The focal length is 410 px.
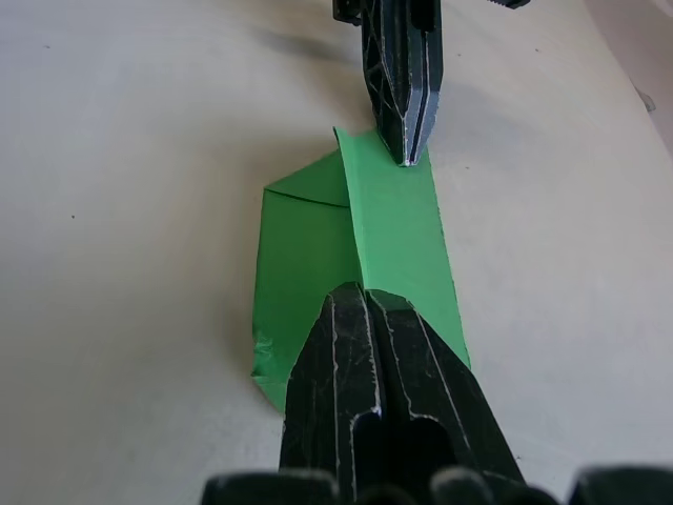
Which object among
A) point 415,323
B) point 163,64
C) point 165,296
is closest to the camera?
point 415,323

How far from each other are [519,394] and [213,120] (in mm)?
139

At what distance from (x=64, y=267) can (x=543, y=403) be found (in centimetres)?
14.9

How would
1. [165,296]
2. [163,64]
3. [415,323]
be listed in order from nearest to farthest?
[415,323] → [165,296] → [163,64]

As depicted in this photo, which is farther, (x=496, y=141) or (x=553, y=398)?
(x=496, y=141)

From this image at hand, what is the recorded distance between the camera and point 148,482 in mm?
90

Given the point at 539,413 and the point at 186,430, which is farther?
the point at 539,413

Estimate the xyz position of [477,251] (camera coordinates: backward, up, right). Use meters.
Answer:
(-0.156, -0.001, 0.054)

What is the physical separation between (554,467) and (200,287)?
0.389ft

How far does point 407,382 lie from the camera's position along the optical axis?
6.3 cm

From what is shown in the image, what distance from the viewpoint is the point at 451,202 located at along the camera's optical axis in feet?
0.537

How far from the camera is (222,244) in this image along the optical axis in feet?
0.407

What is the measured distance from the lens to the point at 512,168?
7.26 inches

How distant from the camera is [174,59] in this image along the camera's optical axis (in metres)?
0.152

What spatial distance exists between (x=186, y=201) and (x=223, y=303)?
3.5cm

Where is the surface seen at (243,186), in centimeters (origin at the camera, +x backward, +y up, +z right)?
(-13.6, 2.1, -3.1)

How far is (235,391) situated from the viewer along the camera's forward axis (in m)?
0.106

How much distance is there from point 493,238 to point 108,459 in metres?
0.143

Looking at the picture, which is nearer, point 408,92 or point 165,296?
point 165,296

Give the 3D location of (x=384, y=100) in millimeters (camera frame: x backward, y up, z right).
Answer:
(-162, 59, 19)

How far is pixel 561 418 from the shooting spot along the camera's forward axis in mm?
134

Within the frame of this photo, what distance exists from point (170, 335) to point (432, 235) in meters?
0.096

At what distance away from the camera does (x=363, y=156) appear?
161mm
